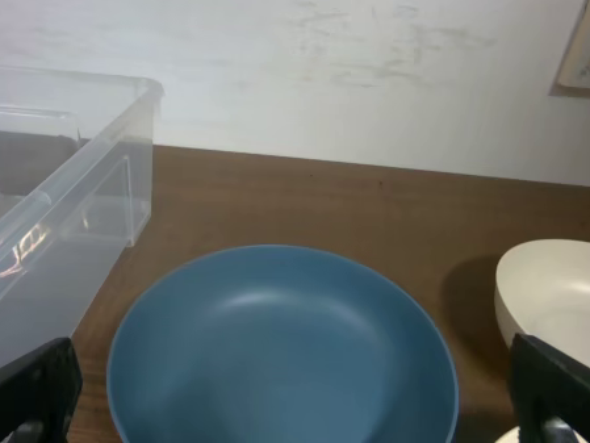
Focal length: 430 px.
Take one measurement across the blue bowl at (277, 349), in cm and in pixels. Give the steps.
Actual span ≈ 20.3 cm
Opposite edges: (113, 344), (444, 344)
Apparent span = 444 − 113 = 331 px
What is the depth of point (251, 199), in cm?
50.8
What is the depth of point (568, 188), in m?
0.62
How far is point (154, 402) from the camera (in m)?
0.26
